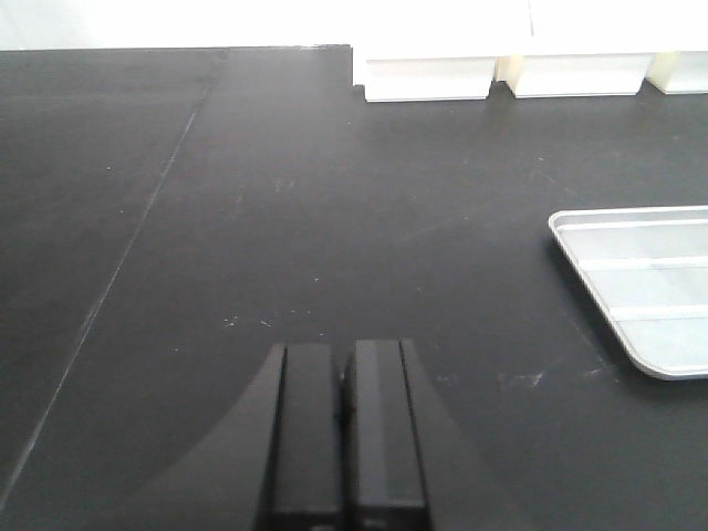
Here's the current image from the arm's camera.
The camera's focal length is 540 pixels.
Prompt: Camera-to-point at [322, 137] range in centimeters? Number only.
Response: 51.2

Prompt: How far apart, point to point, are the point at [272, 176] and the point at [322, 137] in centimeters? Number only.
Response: 8.1

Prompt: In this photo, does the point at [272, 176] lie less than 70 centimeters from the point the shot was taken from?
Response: yes

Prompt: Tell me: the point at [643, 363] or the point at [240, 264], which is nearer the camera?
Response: point at [643, 363]

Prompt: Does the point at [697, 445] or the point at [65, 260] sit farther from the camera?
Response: point at [65, 260]

